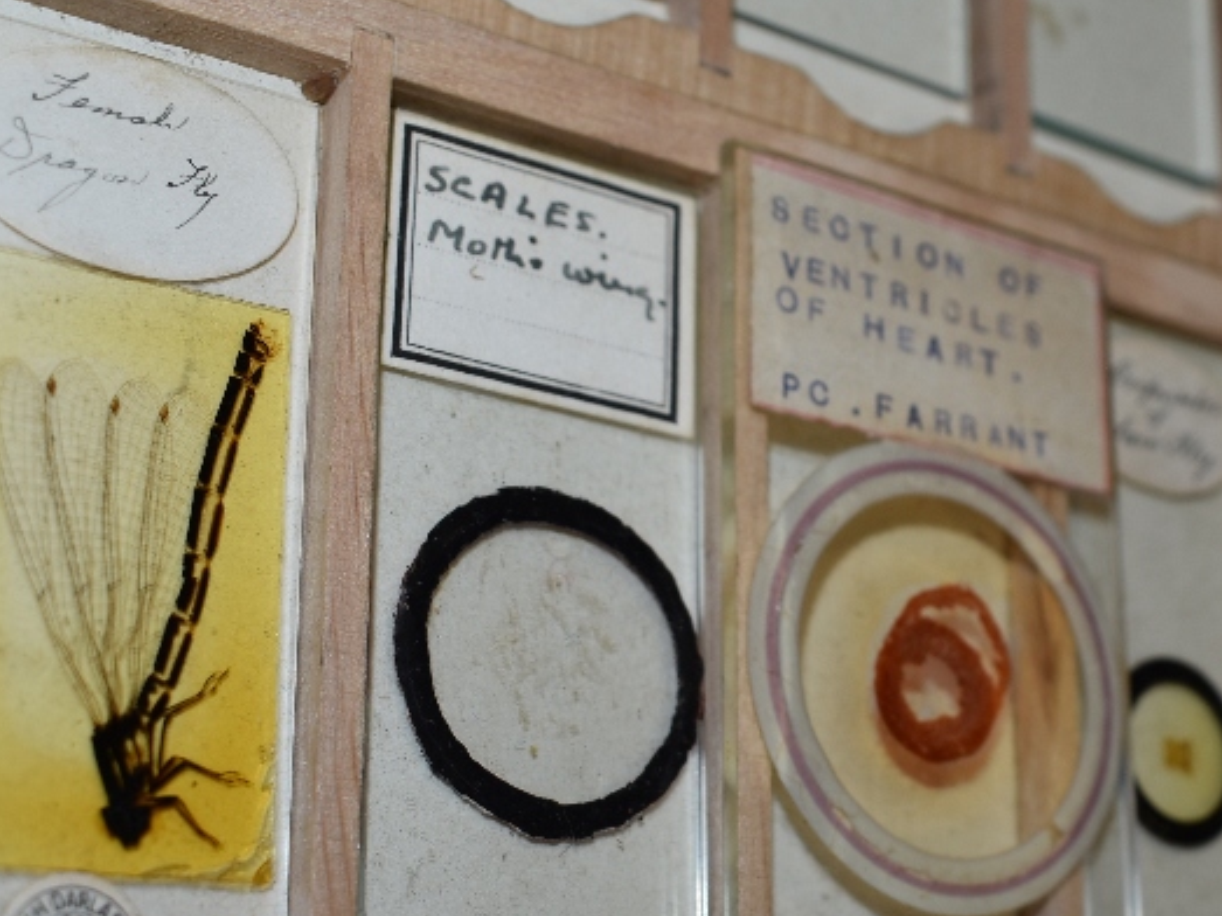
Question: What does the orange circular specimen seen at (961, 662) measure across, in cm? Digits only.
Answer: 1.0

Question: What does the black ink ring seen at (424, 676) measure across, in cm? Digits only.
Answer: 2.2

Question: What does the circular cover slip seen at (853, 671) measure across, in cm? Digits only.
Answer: 2.4

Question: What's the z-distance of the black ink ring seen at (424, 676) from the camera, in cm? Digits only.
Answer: 20.2

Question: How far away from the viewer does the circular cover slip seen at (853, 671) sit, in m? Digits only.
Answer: 0.220

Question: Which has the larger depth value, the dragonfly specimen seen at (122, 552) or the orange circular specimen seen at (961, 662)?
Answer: orange circular specimen

